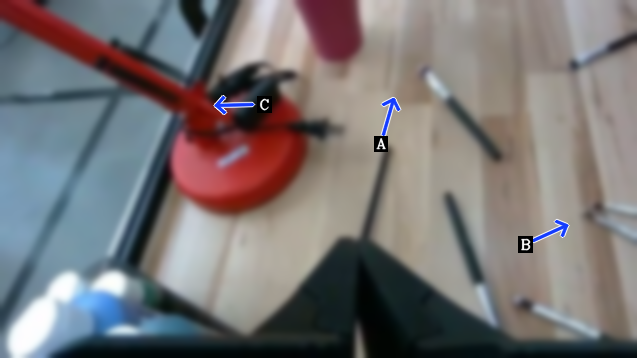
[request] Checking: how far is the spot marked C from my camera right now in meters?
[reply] 0.366
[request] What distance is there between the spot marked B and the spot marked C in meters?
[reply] 0.313
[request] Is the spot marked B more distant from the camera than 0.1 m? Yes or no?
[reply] Yes
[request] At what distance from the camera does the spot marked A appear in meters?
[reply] 0.404
